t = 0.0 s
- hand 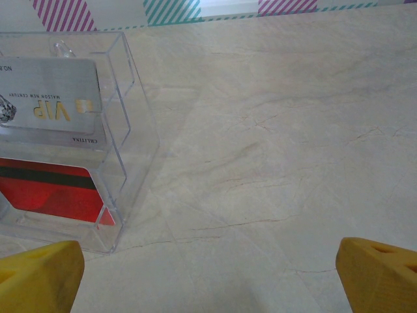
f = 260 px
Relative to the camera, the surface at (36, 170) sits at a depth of 16.0 cm.
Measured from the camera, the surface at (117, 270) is 16.0 cm away.
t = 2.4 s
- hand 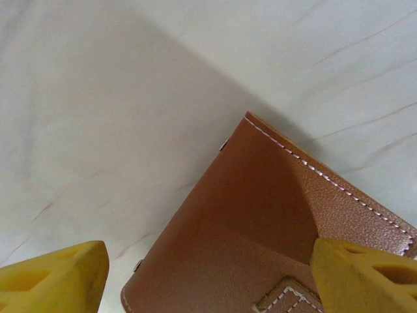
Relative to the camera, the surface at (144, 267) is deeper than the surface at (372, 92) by 2.9 cm.
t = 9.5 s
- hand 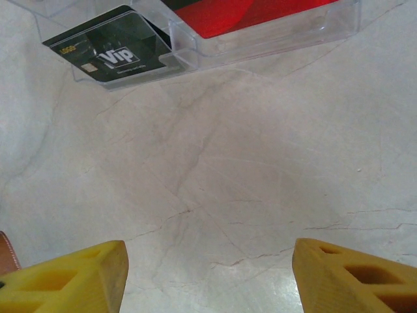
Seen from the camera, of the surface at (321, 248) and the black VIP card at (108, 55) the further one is the black VIP card at (108, 55).
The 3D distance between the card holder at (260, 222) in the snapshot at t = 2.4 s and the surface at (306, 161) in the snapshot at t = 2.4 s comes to 2.7 cm.
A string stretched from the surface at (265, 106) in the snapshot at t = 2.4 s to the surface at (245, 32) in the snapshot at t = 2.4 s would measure 2.8 cm.
